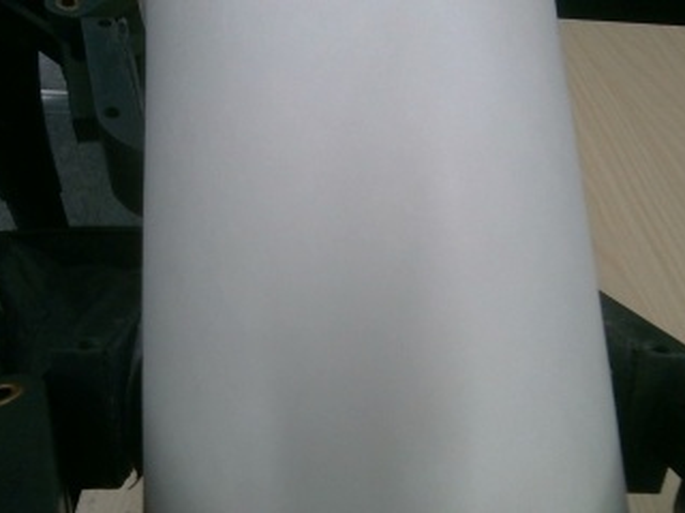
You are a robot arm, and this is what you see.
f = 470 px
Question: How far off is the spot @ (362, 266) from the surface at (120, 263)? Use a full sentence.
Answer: Measured point to point, the surface at (120, 263) and the spot @ (362, 266) are 40.3cm apart.

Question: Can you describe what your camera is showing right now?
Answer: A smooth, whitish-grey object with a softly shaded surface fills most of the view, with dark mechanical parts on both sides and a light wood-grain surface at the right.

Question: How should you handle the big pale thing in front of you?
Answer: I should grip it gently and evenly from its two sides so that its smooth surface isn't marked or dented.

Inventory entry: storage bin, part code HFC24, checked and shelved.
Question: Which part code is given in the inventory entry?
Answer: The part code given is HFC24.

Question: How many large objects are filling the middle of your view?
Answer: There is one large object filling the middle of my view.

